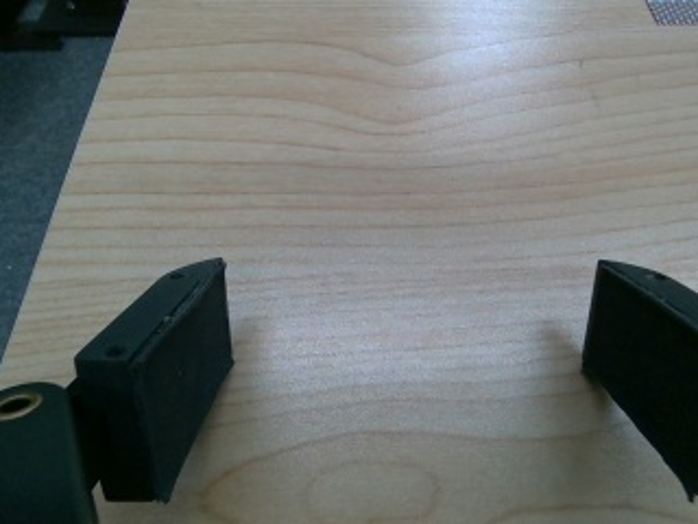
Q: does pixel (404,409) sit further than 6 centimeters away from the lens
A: yep
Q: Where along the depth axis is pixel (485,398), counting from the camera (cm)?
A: Pixel (485,398) sits about 9.8 centimeters away.
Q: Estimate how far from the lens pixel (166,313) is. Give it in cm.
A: Estimated at 7.1 centimeters.
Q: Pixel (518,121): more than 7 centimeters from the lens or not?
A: yep
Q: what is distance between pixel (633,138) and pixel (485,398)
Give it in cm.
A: 8.8 centimeters
